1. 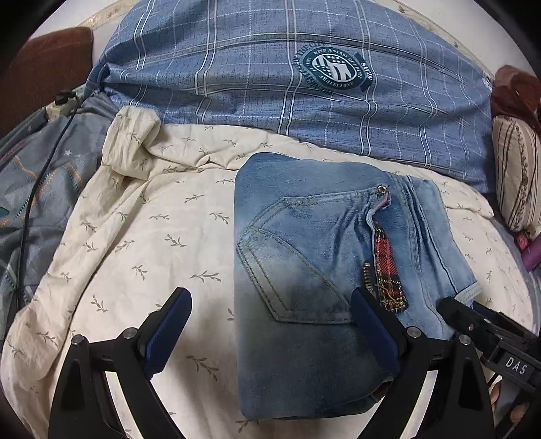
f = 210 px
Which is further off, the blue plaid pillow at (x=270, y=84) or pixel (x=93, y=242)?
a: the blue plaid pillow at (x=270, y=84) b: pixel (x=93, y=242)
a
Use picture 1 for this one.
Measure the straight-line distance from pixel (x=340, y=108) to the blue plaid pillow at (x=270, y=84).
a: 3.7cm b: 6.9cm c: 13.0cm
c
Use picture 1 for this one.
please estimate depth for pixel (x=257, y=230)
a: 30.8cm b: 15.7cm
b
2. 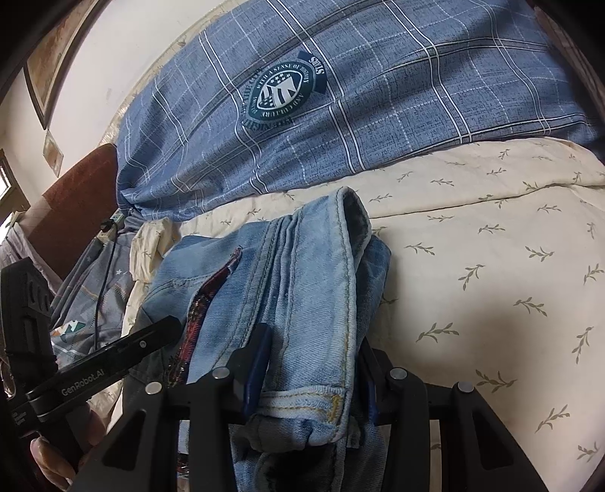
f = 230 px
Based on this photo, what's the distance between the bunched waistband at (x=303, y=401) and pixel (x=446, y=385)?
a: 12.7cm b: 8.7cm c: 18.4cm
b
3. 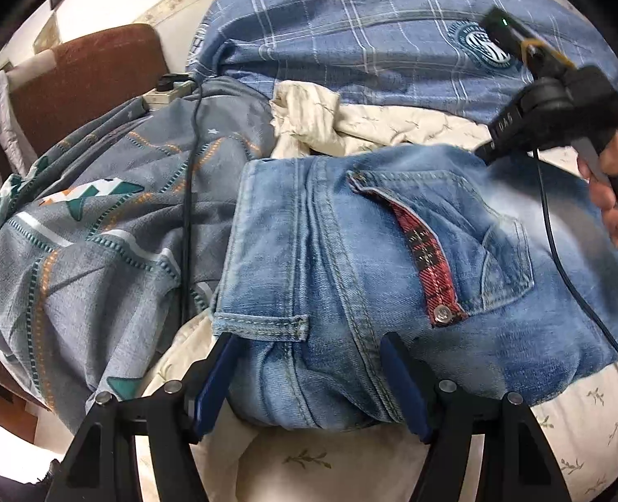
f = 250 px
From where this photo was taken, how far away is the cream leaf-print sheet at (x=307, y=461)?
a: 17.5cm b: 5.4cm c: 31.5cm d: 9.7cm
d
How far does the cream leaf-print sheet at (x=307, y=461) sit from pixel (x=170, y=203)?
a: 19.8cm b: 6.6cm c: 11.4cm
a
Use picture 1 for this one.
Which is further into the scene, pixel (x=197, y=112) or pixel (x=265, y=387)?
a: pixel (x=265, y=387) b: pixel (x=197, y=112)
b
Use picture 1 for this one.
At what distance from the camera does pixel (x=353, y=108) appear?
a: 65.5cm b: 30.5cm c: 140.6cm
b
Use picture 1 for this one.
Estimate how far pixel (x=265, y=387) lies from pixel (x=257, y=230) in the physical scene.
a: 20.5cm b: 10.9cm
b
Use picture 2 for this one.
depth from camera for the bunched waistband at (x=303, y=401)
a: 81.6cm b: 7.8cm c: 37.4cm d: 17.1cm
b
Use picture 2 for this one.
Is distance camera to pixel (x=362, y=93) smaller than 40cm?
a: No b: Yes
b
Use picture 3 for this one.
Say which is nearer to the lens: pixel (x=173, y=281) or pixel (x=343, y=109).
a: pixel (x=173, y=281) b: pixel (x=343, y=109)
a
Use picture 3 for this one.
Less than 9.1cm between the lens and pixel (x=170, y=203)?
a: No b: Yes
a
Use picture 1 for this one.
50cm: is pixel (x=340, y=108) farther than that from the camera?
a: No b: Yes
a
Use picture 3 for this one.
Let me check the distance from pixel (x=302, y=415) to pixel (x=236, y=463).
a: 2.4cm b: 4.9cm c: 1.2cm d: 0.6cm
b
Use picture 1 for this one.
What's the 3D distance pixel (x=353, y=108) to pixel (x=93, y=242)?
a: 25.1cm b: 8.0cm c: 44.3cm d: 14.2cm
c
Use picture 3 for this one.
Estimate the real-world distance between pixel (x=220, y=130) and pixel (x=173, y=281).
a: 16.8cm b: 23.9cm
b
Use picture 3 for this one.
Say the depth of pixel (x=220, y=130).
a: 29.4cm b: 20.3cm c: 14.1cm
a
